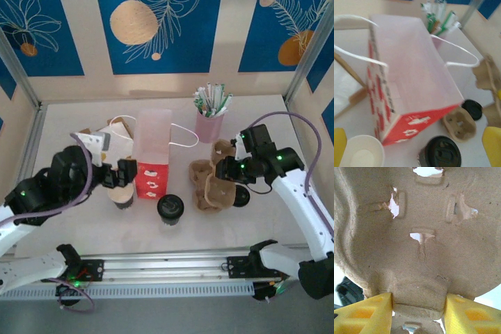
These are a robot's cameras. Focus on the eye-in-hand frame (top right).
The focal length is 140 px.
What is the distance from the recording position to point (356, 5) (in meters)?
0.538

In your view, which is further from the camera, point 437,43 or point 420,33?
point 437,43

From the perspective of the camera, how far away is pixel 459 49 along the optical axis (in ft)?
2.471

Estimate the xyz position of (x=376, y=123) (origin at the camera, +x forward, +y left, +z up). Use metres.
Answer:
(0.342, 0.103, -0.101)

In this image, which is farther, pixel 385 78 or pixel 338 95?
pixel 338 95

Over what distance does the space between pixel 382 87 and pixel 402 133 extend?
11.5 cm

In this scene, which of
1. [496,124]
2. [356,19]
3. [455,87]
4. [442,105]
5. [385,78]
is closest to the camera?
[385,78]

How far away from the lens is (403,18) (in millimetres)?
291

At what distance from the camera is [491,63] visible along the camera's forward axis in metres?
0.332

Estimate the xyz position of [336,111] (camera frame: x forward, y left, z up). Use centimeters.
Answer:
(37.4, 22.7, -7.8)

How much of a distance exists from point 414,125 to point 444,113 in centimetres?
6.0

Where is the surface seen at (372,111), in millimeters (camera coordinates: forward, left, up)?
(405, 136, -84)

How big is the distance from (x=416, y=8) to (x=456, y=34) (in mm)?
297

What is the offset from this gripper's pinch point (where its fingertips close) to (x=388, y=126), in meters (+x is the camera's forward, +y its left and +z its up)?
(0.137, 0.047, -0.039)

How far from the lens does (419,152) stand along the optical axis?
0.403 m

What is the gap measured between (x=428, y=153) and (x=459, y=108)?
0.212 metres

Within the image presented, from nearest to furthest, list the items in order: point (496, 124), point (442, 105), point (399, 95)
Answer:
point (442, 105)
point (496, 124)
point (399, 95)

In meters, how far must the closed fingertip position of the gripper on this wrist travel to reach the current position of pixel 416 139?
0.355

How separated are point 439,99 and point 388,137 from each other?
134 mm

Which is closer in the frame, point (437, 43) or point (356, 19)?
point (437, 43)

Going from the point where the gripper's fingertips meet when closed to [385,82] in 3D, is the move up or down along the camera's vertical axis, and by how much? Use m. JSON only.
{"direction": "up", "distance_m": 0.036}

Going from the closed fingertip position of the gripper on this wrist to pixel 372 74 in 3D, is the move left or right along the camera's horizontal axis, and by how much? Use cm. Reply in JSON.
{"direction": "left", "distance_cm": 10.0}

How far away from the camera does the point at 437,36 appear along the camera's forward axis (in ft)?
1.555

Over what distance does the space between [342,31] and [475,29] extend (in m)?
0.734

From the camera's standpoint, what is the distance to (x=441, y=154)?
0.297 metres

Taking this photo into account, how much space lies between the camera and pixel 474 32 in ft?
2.792

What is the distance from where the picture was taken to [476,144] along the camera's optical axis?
1.564ft
